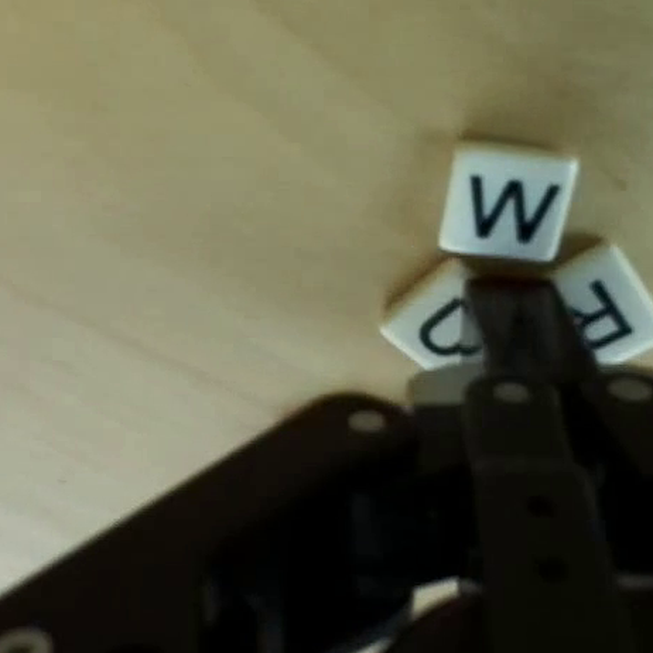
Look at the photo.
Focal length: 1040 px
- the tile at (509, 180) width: 2 cm
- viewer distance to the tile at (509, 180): 16 cm
